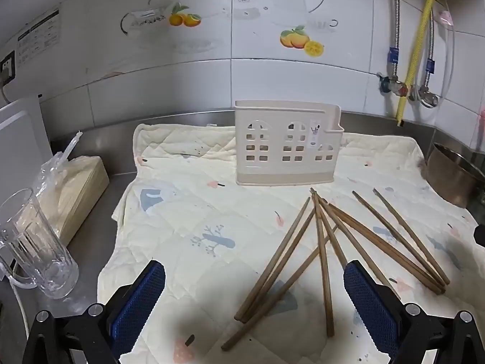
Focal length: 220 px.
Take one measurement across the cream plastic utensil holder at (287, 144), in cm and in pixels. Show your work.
True span ≈ 15.5 cm
Edge pixels: (289, 101), (289, 185)
Span in the image = 185 - 101 = 84 px
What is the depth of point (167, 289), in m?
0.22
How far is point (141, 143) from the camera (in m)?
0.40
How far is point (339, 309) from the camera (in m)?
0.21
